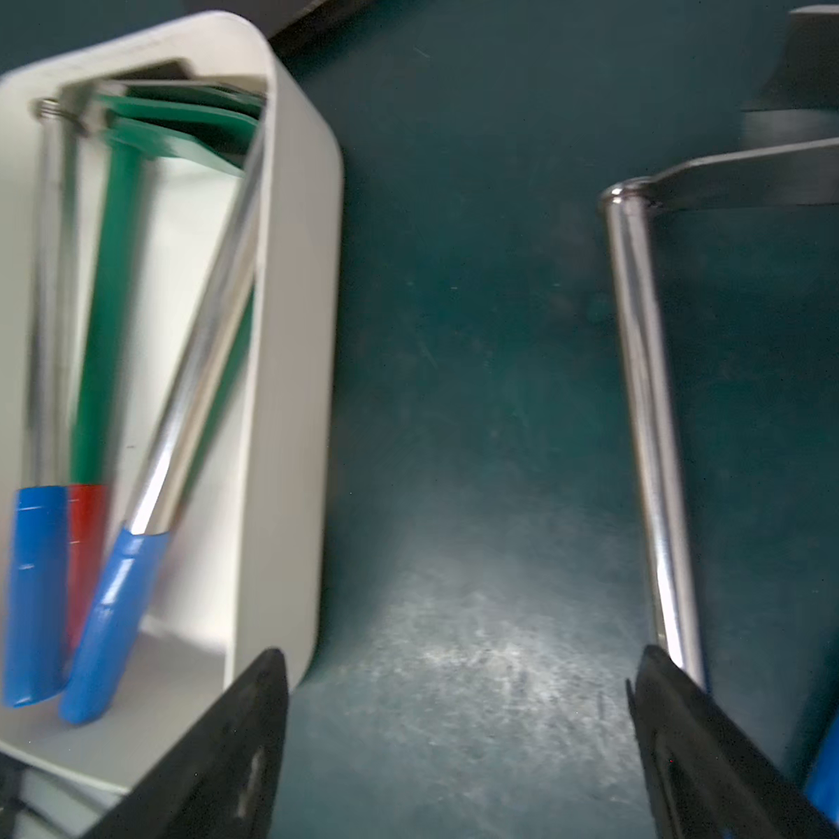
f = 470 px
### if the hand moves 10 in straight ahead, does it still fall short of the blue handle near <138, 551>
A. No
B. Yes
A. No

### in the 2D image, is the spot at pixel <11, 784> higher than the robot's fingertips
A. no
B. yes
A. no

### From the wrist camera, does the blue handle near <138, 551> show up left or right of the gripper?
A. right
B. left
B. left

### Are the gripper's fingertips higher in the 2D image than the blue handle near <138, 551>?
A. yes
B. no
B. no

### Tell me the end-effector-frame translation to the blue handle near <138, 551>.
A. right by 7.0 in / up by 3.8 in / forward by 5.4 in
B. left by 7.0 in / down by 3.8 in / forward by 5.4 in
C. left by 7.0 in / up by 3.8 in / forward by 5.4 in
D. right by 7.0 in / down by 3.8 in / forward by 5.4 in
B. left by 7.0 in / down by 3.8 in / forward by 5.4 in

